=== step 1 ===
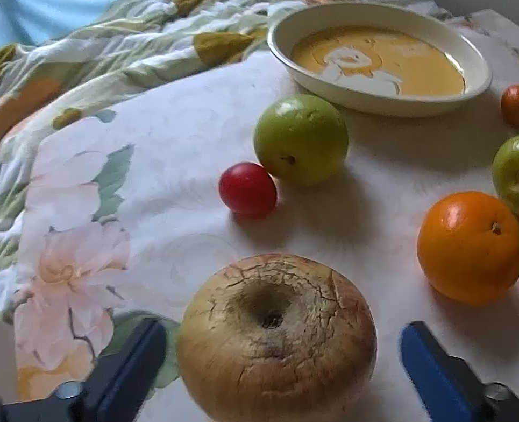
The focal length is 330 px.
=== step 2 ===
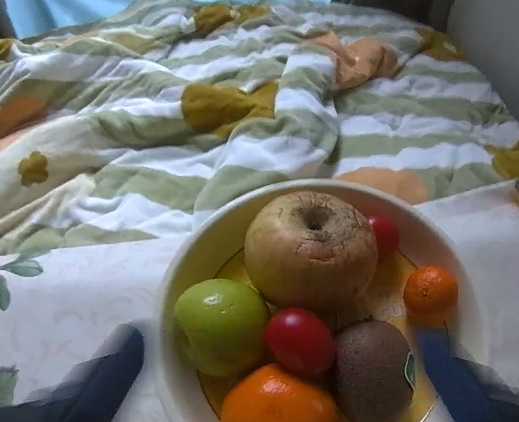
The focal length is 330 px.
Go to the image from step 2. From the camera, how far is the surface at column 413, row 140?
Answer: 55.3 centimetres.
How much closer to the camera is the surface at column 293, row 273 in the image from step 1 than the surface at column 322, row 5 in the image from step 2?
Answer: 82.7 centimetres.
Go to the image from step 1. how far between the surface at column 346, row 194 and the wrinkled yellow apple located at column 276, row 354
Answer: 12.7 centimetres.
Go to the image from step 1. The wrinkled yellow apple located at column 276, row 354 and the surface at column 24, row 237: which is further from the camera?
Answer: The surface at column 24, row 237.
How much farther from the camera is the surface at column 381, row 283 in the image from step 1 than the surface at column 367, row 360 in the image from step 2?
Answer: 2.2 centimetres.
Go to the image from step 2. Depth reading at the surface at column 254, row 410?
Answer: 12.6 centimetres.
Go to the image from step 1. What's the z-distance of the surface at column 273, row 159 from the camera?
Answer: 17.8 centimetres.
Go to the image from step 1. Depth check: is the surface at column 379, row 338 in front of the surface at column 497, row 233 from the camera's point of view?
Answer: No.
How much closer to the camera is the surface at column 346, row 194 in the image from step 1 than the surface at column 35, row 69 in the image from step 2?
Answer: 35.7 centimetres.
